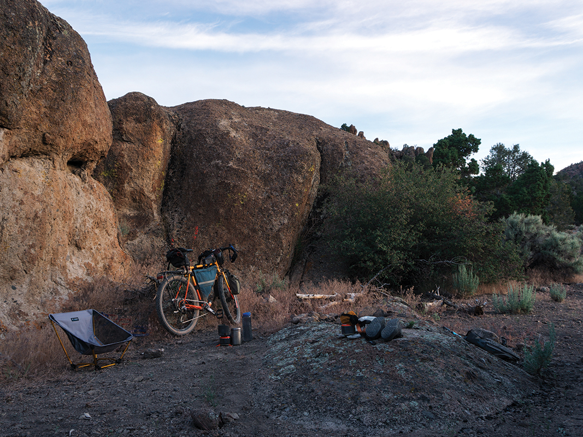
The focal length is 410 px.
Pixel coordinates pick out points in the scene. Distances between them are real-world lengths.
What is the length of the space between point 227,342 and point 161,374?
143 cm

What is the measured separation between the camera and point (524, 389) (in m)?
4.24

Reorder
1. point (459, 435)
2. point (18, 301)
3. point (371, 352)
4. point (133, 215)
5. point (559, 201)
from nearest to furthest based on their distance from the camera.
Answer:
point (459, 435) < point (371, 352) < point (18, 301) < point (133, 215) < point (559, 201)

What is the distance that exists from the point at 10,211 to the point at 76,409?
4.40 m

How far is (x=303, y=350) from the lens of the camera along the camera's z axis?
5.10 meters

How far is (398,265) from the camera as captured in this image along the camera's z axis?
10.8m

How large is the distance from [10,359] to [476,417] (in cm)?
499

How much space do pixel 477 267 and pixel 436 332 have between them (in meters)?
6.78

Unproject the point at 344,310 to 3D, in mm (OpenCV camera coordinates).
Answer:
(1000, 1745, 7716)

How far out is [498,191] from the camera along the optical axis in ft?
73.3

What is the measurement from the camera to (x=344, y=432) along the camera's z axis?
10.9ft

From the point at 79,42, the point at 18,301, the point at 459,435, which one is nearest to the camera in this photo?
the point at 459,435

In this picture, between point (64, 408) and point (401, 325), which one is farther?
point (401, 325)

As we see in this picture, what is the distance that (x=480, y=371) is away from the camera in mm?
4350

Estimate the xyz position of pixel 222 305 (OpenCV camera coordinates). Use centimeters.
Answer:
(-130, 162, 753)

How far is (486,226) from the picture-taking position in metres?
11.6

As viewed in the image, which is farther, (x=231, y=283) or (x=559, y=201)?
(x=559, y=201)

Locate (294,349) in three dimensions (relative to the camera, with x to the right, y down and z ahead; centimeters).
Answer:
(3, 169, 522)

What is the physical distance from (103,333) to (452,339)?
4583 mm

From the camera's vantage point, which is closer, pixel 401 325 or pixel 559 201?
pixel 401 325

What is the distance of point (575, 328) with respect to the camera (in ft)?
22.8

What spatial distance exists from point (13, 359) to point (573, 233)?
28.1 meters

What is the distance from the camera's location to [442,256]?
38.3ft
